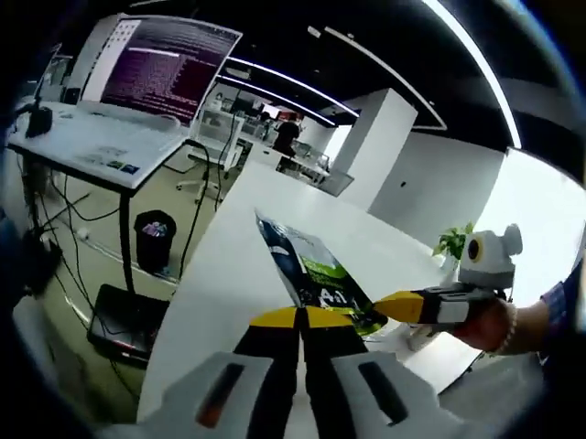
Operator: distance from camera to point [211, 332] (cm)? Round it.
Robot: approximately 17 cm
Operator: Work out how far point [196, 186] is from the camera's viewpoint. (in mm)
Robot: approximately 2197 mm
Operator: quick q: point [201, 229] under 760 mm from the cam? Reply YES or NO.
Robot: NO
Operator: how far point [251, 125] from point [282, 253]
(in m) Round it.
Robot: approximately 3.87 m
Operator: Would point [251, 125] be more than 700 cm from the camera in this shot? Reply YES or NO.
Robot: NO
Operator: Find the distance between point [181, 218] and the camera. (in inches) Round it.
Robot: approximately 61 in
